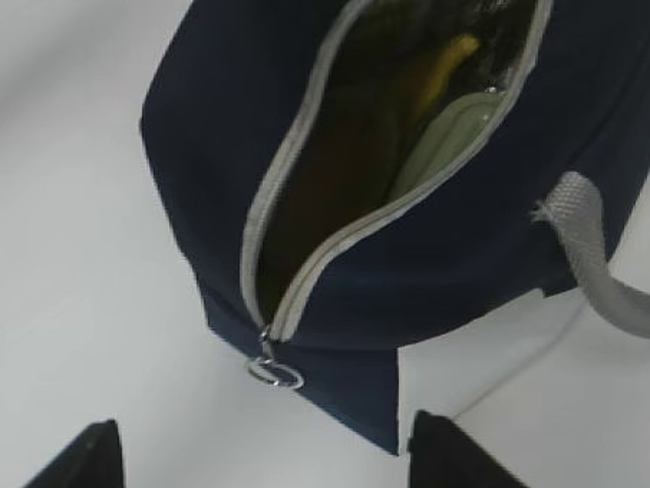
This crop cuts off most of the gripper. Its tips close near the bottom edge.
Input: Would the grey strap at pixel (571, 208) remain out ahead of the end effector after it moves 5 centimeters forward? Write 1 for yes and 0 for no.
Output: 1
Input: In this wrist-cam shot, should you move up or down to point straight at the grey strap at pixel (571, 208)?
Output: Shift up.
Input: What lateral offset separates the grey strap at pixel (571, 208) from the gripper's fingertips?
Output: Should be 9.5 centimeters to the right.
